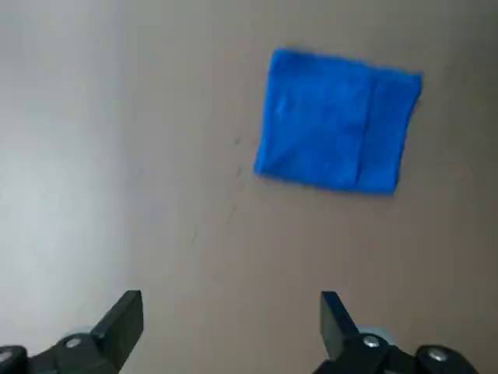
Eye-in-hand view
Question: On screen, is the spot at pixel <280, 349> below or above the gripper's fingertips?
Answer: Below

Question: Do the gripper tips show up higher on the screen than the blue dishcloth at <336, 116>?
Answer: No

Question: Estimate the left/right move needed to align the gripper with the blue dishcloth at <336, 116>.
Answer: 106 millimetres right

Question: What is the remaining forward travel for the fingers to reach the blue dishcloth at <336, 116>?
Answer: 202 millimetres

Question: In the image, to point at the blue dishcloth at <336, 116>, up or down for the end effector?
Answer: Up

